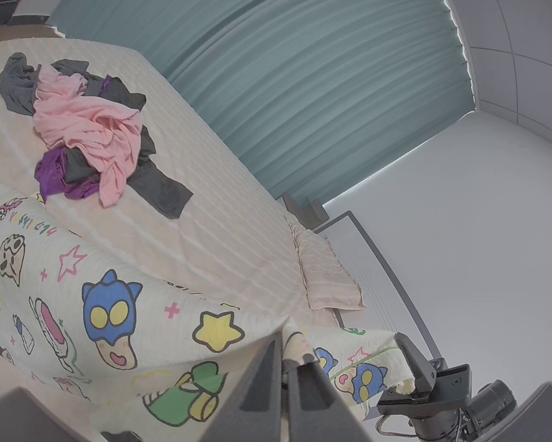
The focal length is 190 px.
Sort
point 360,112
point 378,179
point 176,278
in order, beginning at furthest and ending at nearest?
point 378,179, point 360,112, point 176,278

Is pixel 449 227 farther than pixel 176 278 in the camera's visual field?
Yes

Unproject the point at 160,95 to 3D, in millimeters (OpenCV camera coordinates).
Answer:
(-570, -628, 771)

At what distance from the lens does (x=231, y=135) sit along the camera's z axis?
146.5 cm

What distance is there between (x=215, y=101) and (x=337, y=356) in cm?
163.0

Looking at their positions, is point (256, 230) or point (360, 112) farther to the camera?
point (360, 112)

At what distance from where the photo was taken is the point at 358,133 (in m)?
1.559

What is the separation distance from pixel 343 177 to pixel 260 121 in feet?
3.166

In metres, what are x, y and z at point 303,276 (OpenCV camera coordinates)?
(0.149, 0.300, 1.001)

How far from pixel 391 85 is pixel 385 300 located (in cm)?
171.8

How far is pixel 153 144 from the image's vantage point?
0.452 m

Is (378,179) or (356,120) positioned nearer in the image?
(356,120)

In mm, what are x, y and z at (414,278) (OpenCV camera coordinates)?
(828, 330, 936)

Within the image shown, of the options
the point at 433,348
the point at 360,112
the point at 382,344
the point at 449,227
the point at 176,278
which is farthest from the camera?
the point at 360,112

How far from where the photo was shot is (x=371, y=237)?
4.437 feet

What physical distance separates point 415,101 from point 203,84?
1.826 meters

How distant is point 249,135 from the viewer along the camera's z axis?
1490mm

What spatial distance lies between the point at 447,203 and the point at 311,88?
4.389ft

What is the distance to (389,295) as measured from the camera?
3.152 feet

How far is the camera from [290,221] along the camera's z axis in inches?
55.51

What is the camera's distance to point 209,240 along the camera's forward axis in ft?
1.745

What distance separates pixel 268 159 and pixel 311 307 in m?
1.258

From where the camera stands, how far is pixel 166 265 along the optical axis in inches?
14.02
